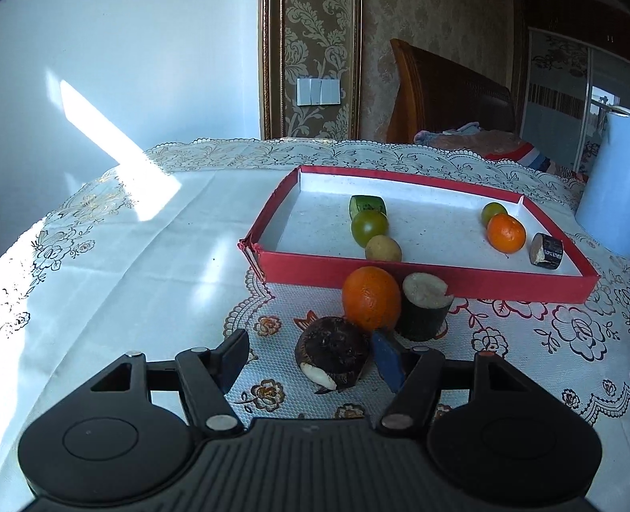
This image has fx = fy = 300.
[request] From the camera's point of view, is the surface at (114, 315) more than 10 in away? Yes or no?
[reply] No
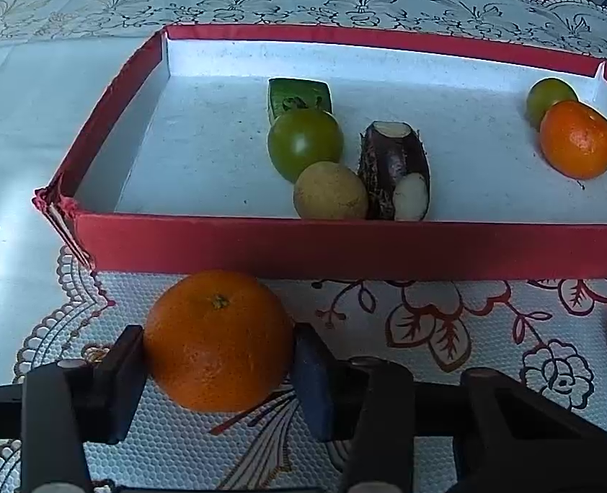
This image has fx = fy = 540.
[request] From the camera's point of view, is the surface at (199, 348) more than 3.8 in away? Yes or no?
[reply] Yes
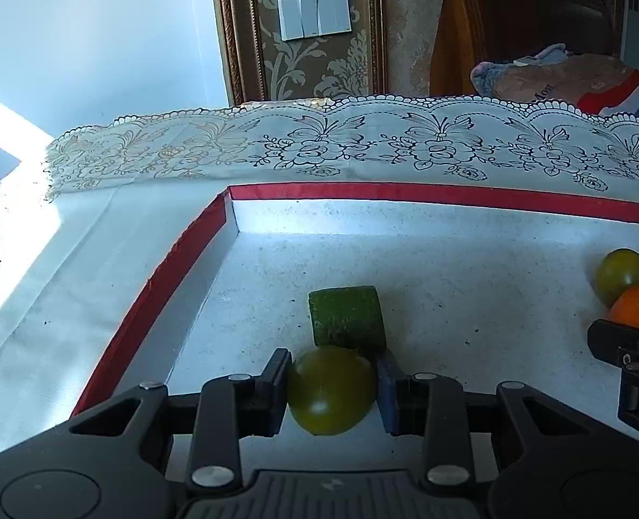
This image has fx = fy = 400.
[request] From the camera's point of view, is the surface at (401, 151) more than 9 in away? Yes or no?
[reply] Yes
